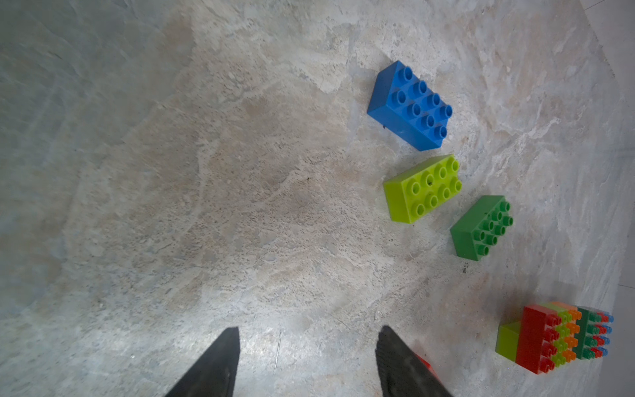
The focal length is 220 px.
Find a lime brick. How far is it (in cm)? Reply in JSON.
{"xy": [422, 188], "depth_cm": 16.5}
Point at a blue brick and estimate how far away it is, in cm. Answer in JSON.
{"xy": [411, 110], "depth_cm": 15.1}
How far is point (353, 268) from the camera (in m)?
0.165
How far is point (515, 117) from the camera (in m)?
0.251
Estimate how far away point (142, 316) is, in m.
0.110
